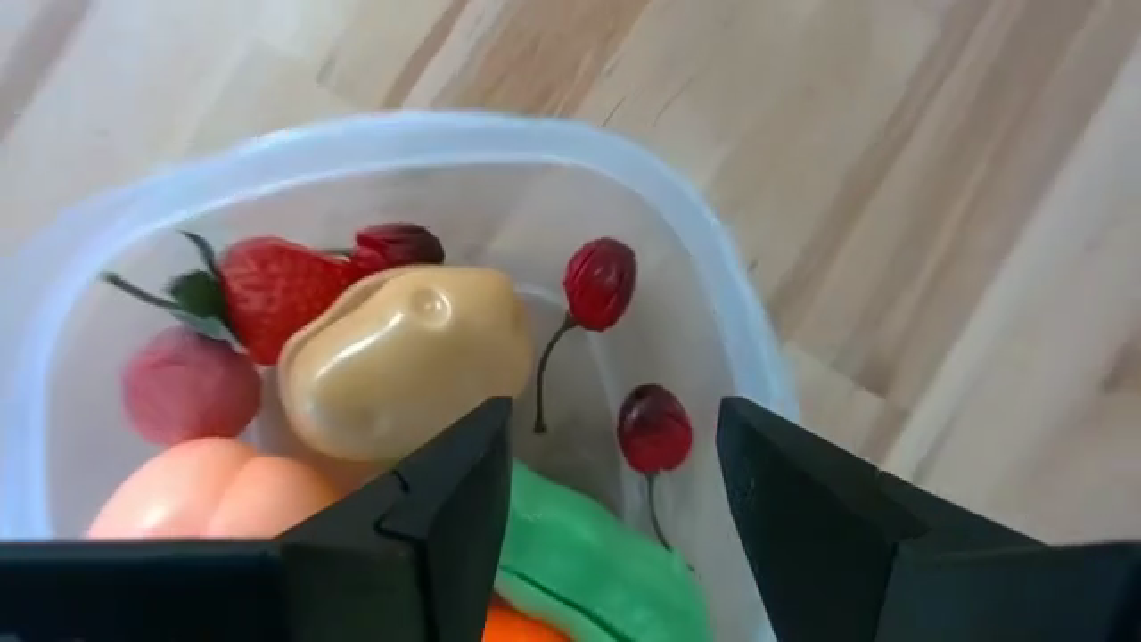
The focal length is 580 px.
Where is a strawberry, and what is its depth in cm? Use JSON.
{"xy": [282, 282], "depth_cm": 12.9}
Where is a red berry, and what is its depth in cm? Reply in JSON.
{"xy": [191, 382], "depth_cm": 12.7}
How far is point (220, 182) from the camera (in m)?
0.16
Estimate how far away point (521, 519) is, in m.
0.12
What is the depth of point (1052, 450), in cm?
16.1
